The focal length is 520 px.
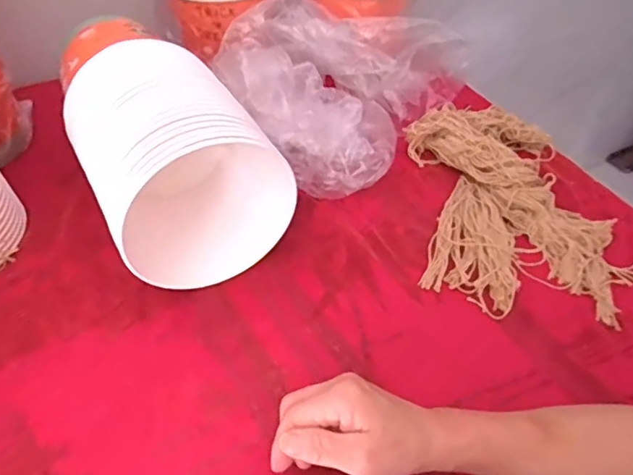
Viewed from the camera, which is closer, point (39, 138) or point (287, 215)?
point (287, 215)

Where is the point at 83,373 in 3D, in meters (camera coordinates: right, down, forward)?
(-0.200, 0.117, 0.452)

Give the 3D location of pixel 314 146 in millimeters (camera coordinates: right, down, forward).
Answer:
(-2, -105, 596)

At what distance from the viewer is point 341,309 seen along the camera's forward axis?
50.1 centimetres

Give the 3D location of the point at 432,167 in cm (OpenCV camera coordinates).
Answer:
(14.6, -8.7, 64.1)

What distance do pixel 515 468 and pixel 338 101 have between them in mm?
442

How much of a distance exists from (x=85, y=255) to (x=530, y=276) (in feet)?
1.51

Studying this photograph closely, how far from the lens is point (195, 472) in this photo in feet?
1.31

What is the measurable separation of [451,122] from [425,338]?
0.922ft

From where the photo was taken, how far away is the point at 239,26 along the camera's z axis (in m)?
0.64

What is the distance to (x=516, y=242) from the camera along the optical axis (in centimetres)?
55.7

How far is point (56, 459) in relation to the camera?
0.40 metres

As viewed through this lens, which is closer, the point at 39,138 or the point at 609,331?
the point at 609,331

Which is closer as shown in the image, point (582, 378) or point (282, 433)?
point (282, 433)

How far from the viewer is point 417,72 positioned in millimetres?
693

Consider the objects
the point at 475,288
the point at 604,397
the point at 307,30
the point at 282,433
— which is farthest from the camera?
the point at 307,30

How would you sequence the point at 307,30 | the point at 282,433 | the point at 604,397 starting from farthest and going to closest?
the point at 307,30 > the point at 604,397 > the point at 282,433

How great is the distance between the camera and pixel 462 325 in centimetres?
49.3

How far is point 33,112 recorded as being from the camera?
693mm

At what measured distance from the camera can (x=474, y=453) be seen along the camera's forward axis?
357 mm

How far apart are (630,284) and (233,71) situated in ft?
1.53

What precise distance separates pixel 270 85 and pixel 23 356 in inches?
13.69

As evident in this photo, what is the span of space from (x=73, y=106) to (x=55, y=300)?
191 mm
